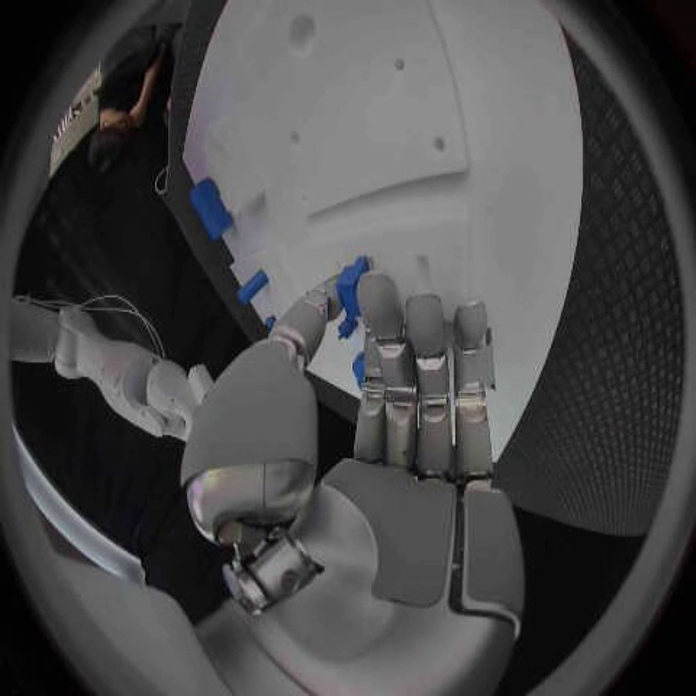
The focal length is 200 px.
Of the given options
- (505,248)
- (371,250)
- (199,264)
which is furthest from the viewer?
(199,264)

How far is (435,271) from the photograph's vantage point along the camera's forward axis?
0.10 metres

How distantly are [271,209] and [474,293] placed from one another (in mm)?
172

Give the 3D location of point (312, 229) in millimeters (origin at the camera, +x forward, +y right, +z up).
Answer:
(146, -31, 76)

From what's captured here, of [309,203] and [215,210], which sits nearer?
[309,203]

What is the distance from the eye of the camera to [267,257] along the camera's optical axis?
0.613ft

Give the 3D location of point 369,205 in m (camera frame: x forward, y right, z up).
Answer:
(0.107, 0.011, 0.069)

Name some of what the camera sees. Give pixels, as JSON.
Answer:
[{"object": "board", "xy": [435, 115]}]

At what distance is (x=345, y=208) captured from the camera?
11.8 cm

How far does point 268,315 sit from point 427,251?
251 millimetres

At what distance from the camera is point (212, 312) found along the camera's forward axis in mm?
607

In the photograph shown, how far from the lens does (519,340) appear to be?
9.5 cm

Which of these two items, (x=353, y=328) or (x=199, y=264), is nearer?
(x=353, y=328)

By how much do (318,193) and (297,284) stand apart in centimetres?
10.5

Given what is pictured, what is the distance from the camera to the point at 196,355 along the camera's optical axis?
587 millimetres

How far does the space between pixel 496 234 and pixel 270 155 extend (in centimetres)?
15.7

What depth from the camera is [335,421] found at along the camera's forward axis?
3.496ft

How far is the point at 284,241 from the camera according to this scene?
17.4 cm
